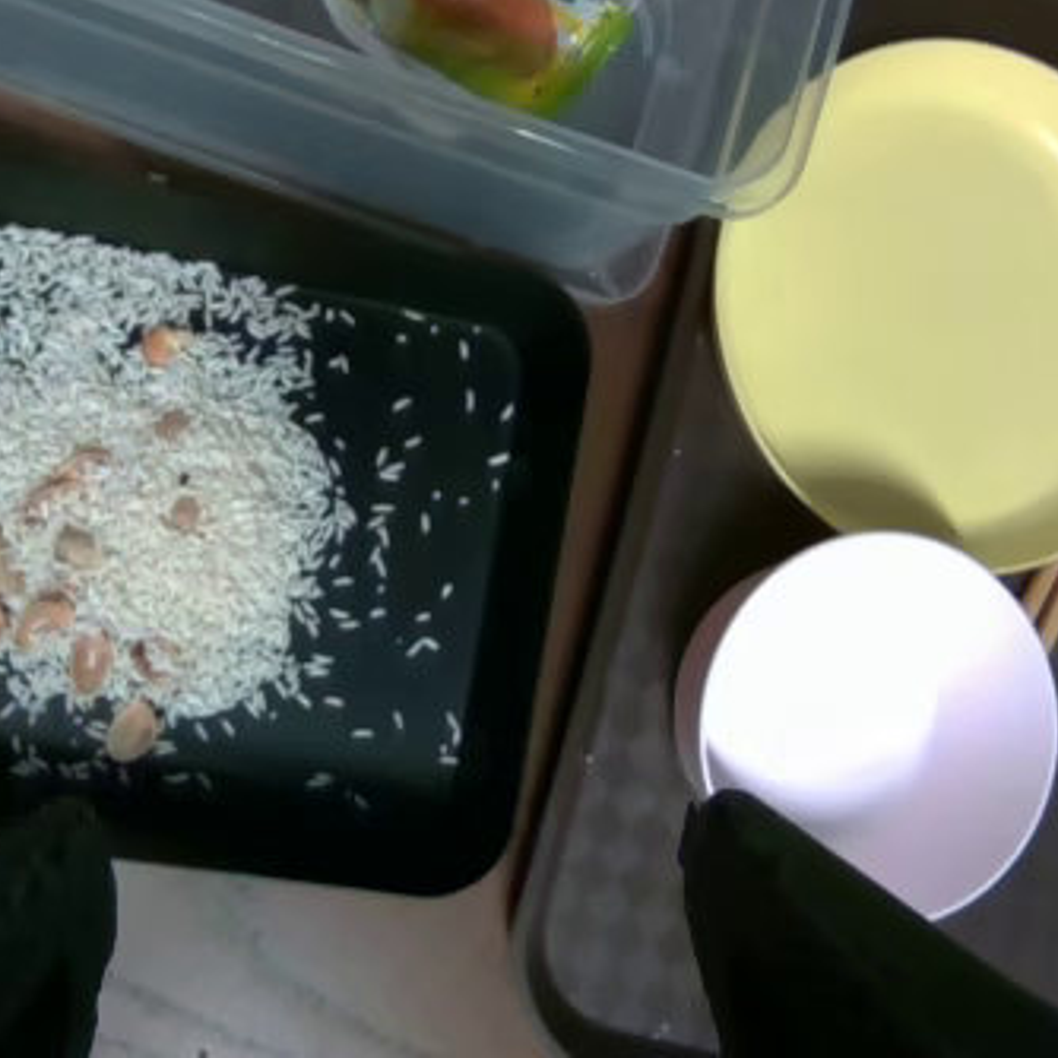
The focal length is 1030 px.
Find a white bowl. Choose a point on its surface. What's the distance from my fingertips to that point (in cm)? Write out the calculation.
Where the fingertips would meet: at (377, 854), depth ≈ 9.5 cm
White bowl: at (863, 679), depth ≈ 35.7 cm
Forward = object depth - fingertip depth = 35.7 - 9.5 = 26.2 cm
Right of the fingertips ≈ 16.6 cm
Down from the fingertips ≈ 3.2 cm
Distance = √(forward² + right² + down²) = √(26.2² + 16.6² + 3.2²) = 31.2 cm
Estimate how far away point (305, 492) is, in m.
0.331
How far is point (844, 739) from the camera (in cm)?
35.5
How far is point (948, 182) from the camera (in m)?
0.368
